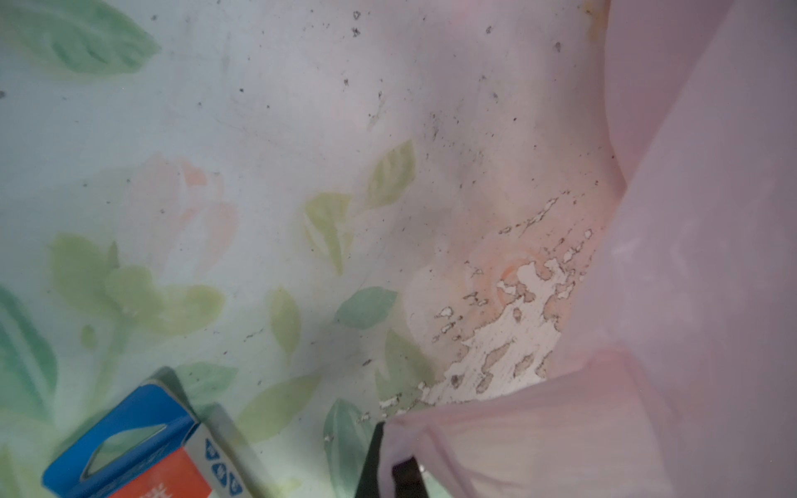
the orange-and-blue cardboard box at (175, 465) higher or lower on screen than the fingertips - Lower.
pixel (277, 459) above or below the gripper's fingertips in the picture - Below.
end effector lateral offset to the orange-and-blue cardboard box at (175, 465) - Left 68 millimeters.
